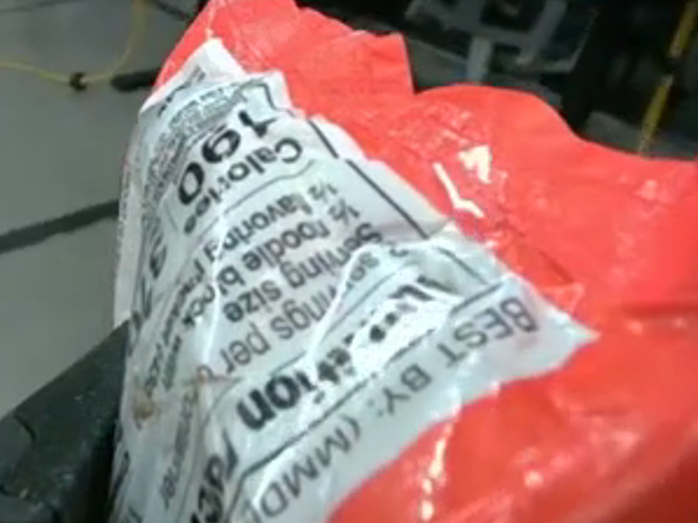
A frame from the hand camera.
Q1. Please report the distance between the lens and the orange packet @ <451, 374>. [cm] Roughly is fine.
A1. Approximately 6 centimetres.

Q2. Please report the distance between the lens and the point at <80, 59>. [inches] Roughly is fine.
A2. Around 102 inches.

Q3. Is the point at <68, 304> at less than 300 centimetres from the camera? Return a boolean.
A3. True

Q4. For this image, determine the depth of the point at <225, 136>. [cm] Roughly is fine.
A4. 8 centimetres.

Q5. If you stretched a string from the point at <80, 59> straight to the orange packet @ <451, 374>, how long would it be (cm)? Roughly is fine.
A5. roughly 282 centimetres

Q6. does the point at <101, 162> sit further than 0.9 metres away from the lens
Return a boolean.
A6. True

